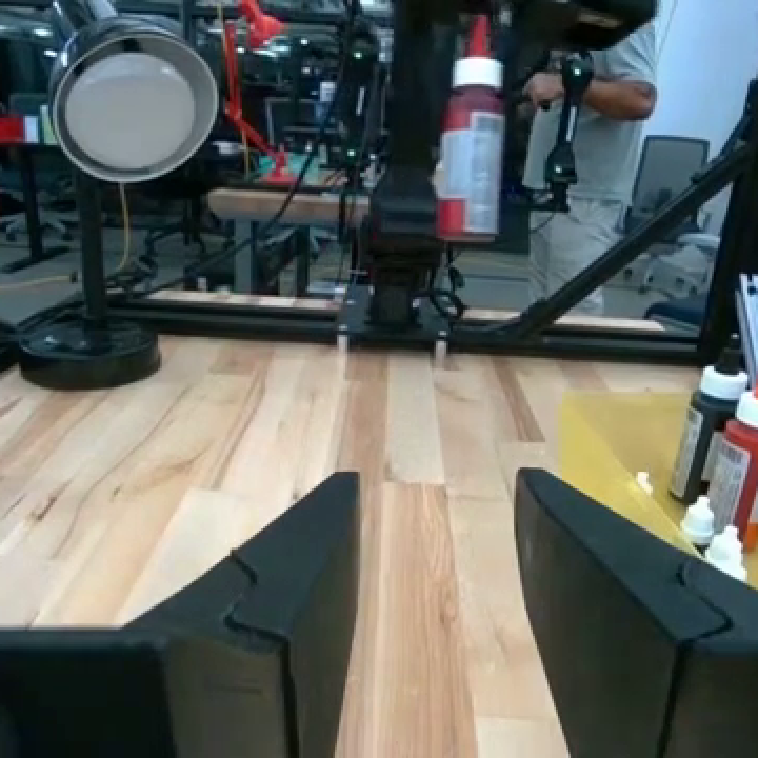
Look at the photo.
Would you say the orange-capped food colouring bottle at column 748, row 464 is less than 7 inches from the gripper's fingertips?
Answer:
No
